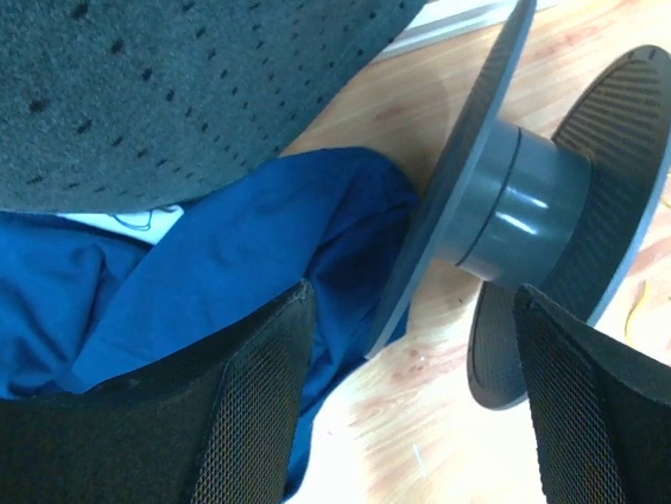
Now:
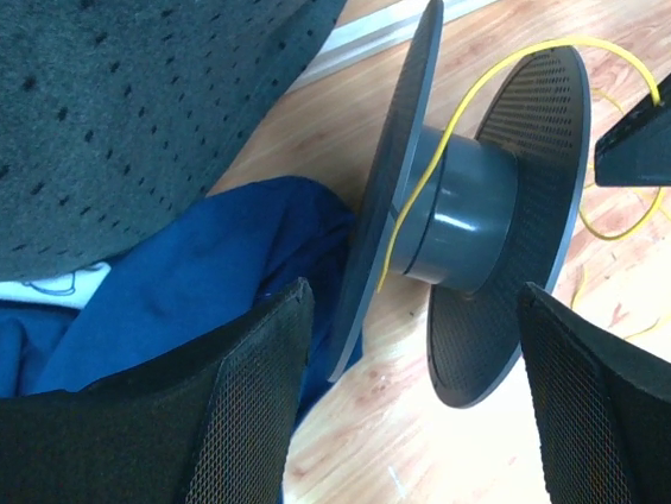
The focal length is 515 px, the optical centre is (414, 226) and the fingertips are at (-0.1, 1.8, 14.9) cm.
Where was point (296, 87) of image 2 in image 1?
[382, 57]
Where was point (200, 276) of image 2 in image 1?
[263, 232]
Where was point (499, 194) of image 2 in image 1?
[567, 200]
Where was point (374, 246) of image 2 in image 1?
[429, 234]
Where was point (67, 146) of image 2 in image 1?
[148, 105]
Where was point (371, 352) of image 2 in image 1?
[414, 331]
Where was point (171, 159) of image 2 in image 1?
[249, 119]
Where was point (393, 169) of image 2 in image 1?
[459, 161]
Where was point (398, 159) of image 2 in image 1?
[465, 153]
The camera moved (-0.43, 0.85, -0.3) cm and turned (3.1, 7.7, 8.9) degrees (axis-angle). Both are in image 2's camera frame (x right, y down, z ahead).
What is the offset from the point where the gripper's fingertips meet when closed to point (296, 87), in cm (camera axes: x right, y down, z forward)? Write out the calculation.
In image 1: (382, 57)
Lens distortion: small
Corrected for the turn = (382, 57) rotated by (-3.1, -7.7, -8.9) degrees = (289, 96)
Disparity in y = 96 - 87 = 9 px, too small to triangulate
Estimated depth ≈ 37.1 cm
Right of the camera = (x - centre x) · depth / focal length = (296 - 414) · 37.1 / 515 = -8.5 cm
Down from the camera = (y - centre y) · depth / focal length = (87 - 226) · 37.1 / 515 = -10.0 cm
Offset = (right, down, depth) - fingertips = (-8.5, -10.0, 37.1) - (-0.1, 1.8, 14.9) = (-8.4, -11.8, 22.2) cm
If I closed now, would that point be between the fingertips? no
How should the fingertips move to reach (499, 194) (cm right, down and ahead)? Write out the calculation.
In image 1: (567, 200)
Lens distortion: small
Corrected for the turn = (567, 200) rotated by (-3.1, -7.7, -8.9) degrees = (491, 211)
Disparity in y = 211 - 194 = 17 px
Pixels from centre = 211 - 226 = -15 px
Depth = (focal length · move down - pixels from centre · move ahead) / disparity = (515 · 0.85 - (-15) · (-0.3)) / 17 = (437.75 - 4.5) / 17 = 433.25 / 17 = 25.5 cm
Right of the camera = (x - centre x) · depth / focal length = (499 - 414) · 25.5 / 515 = 4.2 cm
Down from the camera = (y - centre y) · depth / focal length = (194 - 226) · 25.5 / 515 = -1.6 cm
Offset = (right, down, depth) - fingertips = (4.2, -1.6, 25.5) - (-0.1, 1.8, 14.9) = (4.3, -3.4, 10.6) cm
If I closed now, would that point be between the fingertips? no
